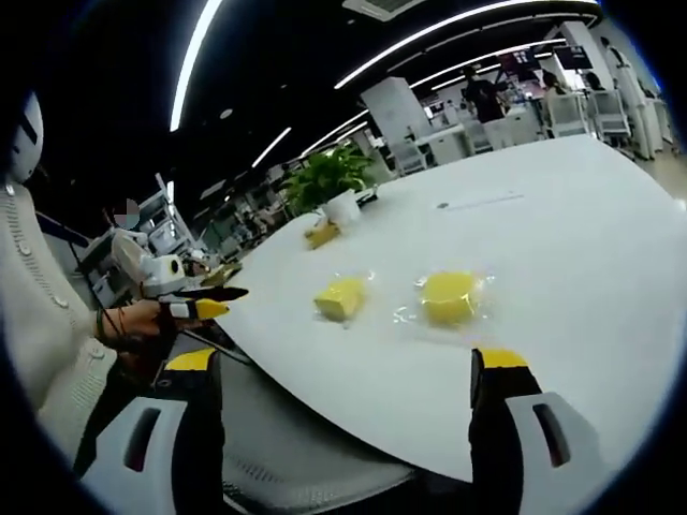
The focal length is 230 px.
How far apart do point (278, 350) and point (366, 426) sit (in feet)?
0.890

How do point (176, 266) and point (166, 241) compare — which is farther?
point (166, 241)

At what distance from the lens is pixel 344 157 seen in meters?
0.867

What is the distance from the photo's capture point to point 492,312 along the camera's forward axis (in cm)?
24.3

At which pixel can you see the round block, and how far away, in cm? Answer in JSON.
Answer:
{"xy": [450, 298], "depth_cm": 26.1}

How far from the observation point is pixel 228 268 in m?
1.427

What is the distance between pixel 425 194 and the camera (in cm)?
79.2

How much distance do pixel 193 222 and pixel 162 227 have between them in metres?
3.511

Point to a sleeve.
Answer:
(48, 321)

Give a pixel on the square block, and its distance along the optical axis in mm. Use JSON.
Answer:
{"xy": [340, 299], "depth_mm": 391}

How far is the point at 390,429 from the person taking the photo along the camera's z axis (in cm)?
18.4

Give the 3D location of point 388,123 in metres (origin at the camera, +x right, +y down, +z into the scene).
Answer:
(1.027, -3.100, 4.681)

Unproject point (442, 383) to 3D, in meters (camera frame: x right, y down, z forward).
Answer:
(0.108, 0.143, 0.204)

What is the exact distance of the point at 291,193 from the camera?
3.070 ft

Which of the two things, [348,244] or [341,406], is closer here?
[341,406]

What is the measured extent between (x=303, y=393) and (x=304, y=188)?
2.491 feet

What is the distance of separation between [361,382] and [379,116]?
5.647m

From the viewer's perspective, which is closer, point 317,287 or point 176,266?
point 176,266

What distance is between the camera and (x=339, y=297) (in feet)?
1.307

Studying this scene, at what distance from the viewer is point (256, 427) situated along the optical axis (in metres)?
0.253
